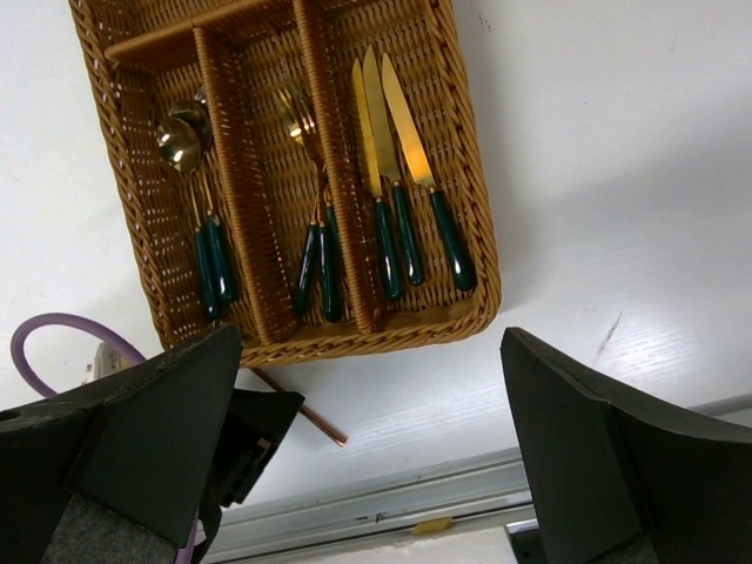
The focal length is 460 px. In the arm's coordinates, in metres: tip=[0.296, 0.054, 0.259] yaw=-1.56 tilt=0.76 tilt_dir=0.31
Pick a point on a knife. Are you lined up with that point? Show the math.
Knife: pixel (458, 259)
Spot straight below the gripper: (459, 261)
Gap right in the image ≈ -0.001 m
Gap up in the image ≈ 0.001 m
Image right, in the arm's axes = (cos(yaw), sin(yaw)) = (cos(-1.56), sin(-1.56)) = (0.011, -1.000)
Image up, in the arm's axes = (-sin(yaw), cos(yaw)) = (1.000, 0.011)
Move = gap right * image right + gap up * image up = -0.001 * (0.011, -1.000) + 0.001 * (1.000, 0.011) = (0.001, 0.001) m
Target = tip + move = (0.296, 0.054) + (0.001, 0.001) = (0.297, 0.055) m
Distance to move = sqrt(0.001^2 + 0.001^2) = 0.001 m
Lined up (within 0.02 m)? 0.001 < 0.02, so yes
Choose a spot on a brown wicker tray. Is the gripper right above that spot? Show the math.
Brown wicker tray: pixel (149, 49)
Spot straight below the gripper: (459, 261)
Gap right in the image ≈ -0.246 m
Gap up in the image ≈ 0.168 m
Image right, in the arm's axes = (cos(yaw), sin(yaw)) = (cos(-1.56), sin(-1.56)) = (0.011, -1.000)
Image up, in the arm's axes = (-sin(yaw), cos(yaw)) = (1.000, 0.011)
Move = gap right * image right + gap up * image up = -0.246 * (0.011, -1.000) + 0.168 * (1.000, 0.011) = (0.165, 0.248) m
Target = tip + move = (0.296, 0.054) + (0.165, 0.248) = (0.461, 0.302) m
Distance to move = sqrt(0.165^2 + 0.248^2) = 0.298 m
Lined up (within 0.02 m)? 0.298 >= 0.02, so no
